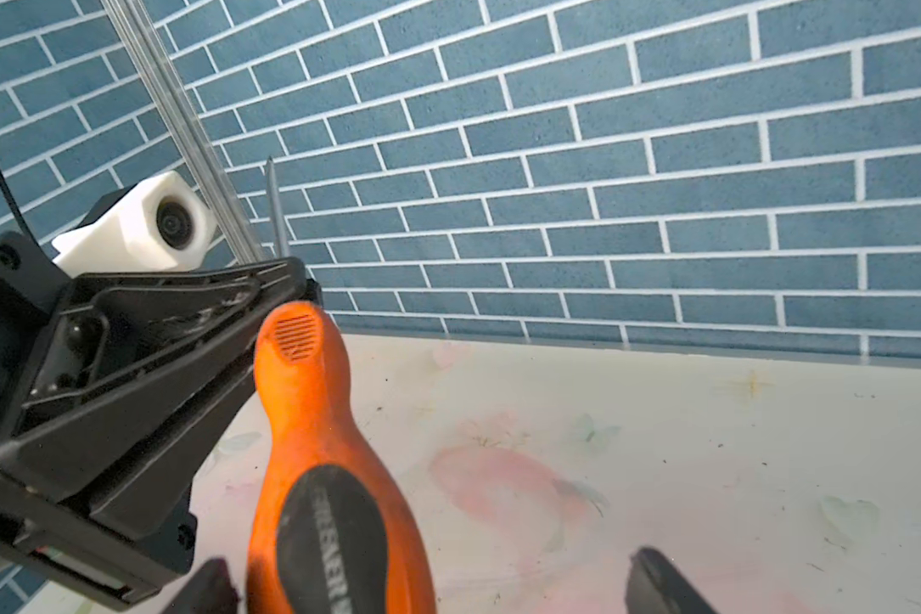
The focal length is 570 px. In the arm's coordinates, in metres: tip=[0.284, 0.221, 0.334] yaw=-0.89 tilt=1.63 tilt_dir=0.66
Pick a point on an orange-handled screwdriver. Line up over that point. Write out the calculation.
Orange-handled screwdriver: at (308, 426)
Where the gripper would land: (417, 583)
Error right in the image: about -0.020 m
Error up in the image: about 0.031 m
Image right, in the arm's axes = (cos(yaw), sin(yaw)) = (cos(-0.89), sin(-0.89)) = (0.629, -0.777)
Image up, in the arm's axes = (-sin(yaw), cos(yaw)) = (0.777, 0.629)
Move = error right * image right + error up * image up = -0.020 * (0.629, -0.777) + 0.031 * (0.777, 0.629) = (0.012, 0.035) m
New position = tip + move = (0.284, 0.221) + (0.012, 0.035) = (0.296, 0.256) m
Distance to move = sqrt(0.012^2 + 0.035^2) = 0.037 m
Already lined up (within 0.02 m)? 0.037 >= 0.02, so no
